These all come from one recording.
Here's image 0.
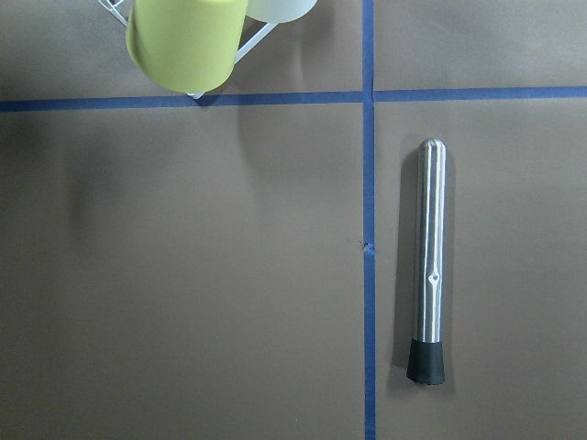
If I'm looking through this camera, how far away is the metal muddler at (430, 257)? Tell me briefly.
About 362 mm.

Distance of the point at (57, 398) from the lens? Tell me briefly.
Depth: 400 mm.

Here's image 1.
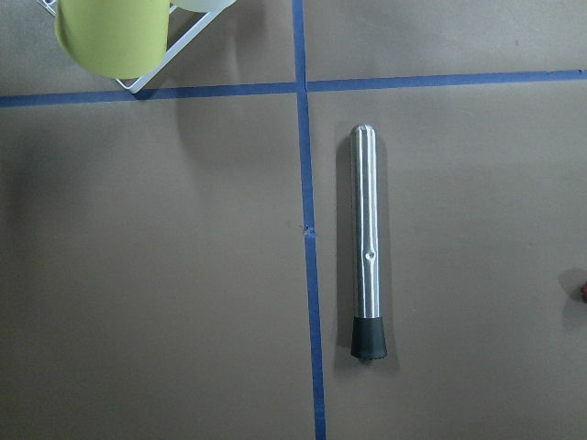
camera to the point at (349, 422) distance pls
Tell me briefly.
It's 394 mm away.

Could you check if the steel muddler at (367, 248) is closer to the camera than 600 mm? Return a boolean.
True

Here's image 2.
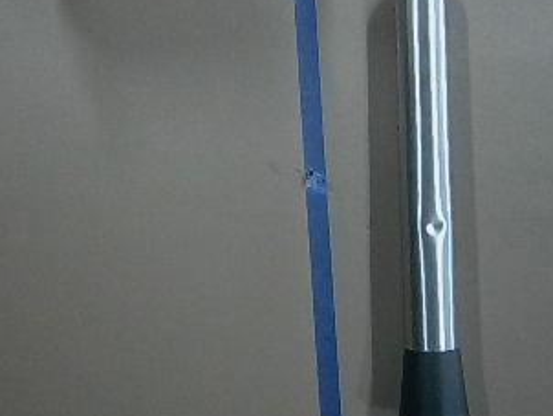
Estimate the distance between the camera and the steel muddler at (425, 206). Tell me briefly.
Looks like 380 mm.

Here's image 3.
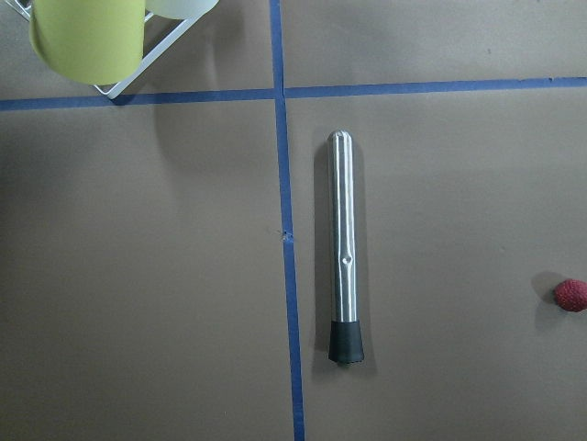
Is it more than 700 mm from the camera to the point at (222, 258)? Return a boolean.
False

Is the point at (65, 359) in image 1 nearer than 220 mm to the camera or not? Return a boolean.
False

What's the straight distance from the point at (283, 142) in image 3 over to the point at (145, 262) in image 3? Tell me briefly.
roughly 167 mm

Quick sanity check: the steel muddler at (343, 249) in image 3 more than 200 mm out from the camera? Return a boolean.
True

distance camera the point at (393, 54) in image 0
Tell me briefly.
Roughly 374 mm from the viewpoint.

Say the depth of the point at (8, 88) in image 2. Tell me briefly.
Looks like 395 mm.

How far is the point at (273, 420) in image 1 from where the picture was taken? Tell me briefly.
Maybe 392 mm.

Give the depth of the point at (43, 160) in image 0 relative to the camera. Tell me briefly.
Somewhere near 391 mm.

